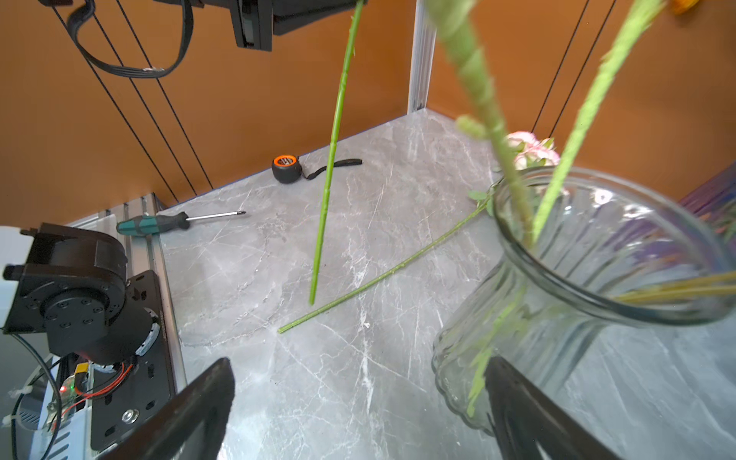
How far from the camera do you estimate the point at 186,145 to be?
52.2 centimetres

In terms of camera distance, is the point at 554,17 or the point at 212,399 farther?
the point at 554,17

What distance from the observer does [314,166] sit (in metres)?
0.57

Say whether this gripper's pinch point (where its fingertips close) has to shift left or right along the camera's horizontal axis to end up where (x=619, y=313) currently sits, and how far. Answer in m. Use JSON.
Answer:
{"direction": "right", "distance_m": 0.102}

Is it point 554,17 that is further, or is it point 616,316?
point 554,17

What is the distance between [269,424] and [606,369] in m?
0.36

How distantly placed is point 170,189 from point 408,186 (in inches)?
19.60

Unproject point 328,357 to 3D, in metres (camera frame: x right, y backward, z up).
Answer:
(-0.035, -0.297, -0.146)

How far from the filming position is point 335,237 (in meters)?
0.42

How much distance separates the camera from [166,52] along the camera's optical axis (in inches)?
17.12

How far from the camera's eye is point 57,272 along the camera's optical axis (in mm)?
208

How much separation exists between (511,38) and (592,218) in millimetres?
562

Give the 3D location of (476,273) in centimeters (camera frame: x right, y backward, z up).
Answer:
(16.7, -36.7, -6.8)

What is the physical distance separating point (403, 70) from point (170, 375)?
79.3 centimetres

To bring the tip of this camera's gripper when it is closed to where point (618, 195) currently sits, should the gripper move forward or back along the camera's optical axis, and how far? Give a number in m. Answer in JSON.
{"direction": "forward", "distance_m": 0.057}

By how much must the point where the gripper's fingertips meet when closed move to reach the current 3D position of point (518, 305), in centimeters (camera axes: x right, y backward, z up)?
(9.8, -6.2, 0.3)

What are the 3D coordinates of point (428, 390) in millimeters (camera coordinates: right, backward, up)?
(73, -270, -165)

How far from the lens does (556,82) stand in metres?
0.52

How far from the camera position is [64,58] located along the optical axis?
0.38 m

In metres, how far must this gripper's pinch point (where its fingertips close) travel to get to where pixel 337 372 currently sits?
0.22

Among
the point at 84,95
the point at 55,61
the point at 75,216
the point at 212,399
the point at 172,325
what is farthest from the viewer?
the point at 75,216

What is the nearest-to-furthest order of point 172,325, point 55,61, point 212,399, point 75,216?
point 212,399
point 172,325
point 55,61
point 75,216

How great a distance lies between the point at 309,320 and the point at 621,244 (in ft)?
0.98

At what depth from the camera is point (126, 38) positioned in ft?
1.31

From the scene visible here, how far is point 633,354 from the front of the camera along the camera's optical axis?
0.943 feet

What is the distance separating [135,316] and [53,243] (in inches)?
4.10

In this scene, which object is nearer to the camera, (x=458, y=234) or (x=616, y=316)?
(x=616, y=316)
